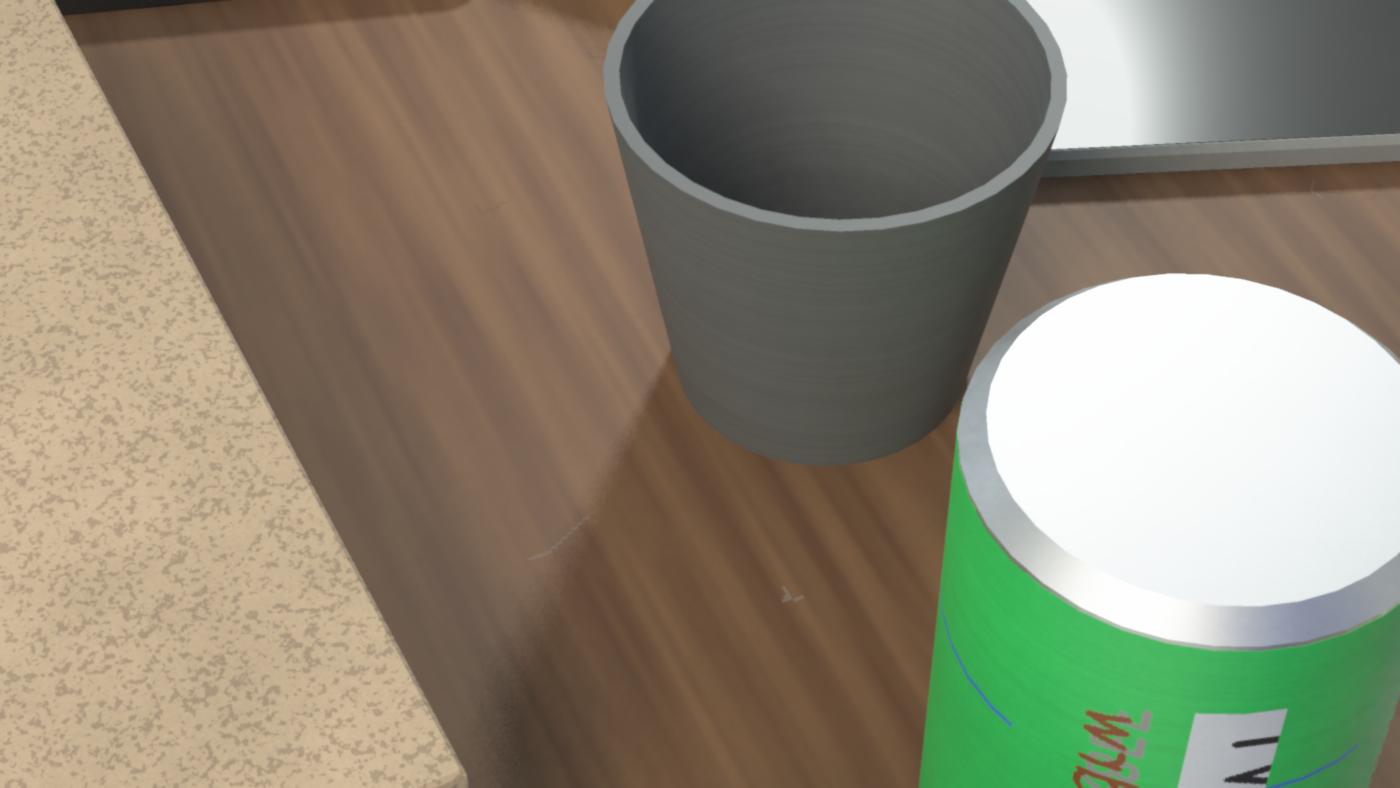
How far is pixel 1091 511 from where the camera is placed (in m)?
0.37

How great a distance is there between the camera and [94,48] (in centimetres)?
61.0

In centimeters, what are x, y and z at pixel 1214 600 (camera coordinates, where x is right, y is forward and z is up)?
(7.1, 35.5, -2.9)

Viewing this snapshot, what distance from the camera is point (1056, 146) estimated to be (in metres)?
0.57

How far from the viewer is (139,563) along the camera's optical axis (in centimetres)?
43.3

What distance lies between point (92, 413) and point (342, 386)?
0.09 metres

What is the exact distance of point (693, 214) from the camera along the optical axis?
0.47m

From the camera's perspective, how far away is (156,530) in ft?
1.44

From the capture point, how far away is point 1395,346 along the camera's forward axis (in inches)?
21.34

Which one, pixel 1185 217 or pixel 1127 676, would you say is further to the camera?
pixel 1185 217

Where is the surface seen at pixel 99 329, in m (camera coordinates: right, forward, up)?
(-0.111, 0.471, 0.012)

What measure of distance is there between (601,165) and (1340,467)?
0.812 ft

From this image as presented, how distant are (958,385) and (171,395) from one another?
16.0 cm

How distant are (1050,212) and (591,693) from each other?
16.5 cm

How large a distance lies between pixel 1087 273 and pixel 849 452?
78 millimetres

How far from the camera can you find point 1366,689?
37.4 centimetres

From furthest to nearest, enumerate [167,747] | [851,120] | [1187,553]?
1. [851,120]
2. [167,747]
3. [1187,553]

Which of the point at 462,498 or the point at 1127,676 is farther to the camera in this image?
the point at 462,498

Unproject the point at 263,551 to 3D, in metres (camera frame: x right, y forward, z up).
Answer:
(-0.074, 0.435, -0.027)

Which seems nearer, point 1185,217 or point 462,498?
point 462,498

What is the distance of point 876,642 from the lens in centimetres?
48.8

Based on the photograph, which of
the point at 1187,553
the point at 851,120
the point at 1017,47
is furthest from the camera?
the point at 851,120
